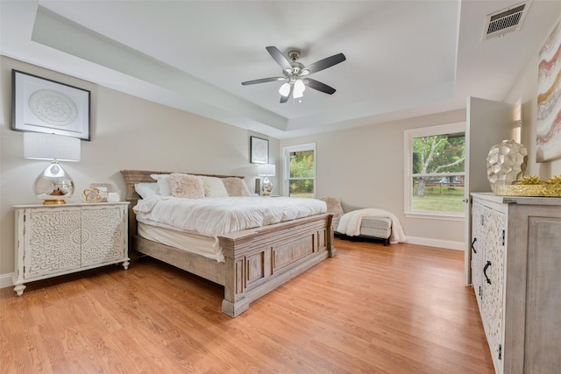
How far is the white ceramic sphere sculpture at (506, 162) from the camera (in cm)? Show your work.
Edge pixels: (505, 139), (505, 185)
Actual span ≈ 33.3 cm
Span in the image = 185 − 139 = 46 px
Focal length ≈ 220 px
Depth = focal length × actual span ÷ span in the image = 220 × 33.3 ÷ 46 = 159.3 cm
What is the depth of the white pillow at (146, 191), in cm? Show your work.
Edge pixels: (134, 190), (158, 190)
Actual span ≈ 34.0 cm
Span in the image = 158 − 134 = 24 px
Depth = focal length × actual span ÷ span in the image = 220 × 34.0 ÷ 24 = 311.7 cm
